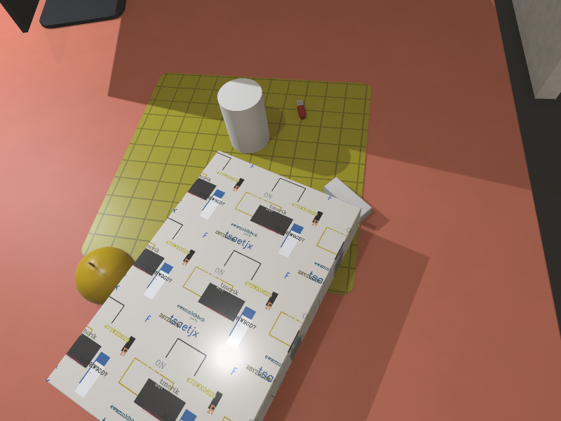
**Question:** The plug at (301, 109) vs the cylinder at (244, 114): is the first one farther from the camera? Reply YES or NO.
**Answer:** YES.

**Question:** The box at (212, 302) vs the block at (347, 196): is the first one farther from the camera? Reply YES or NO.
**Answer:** NO.

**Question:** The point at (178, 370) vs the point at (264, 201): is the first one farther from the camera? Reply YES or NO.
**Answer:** NO.

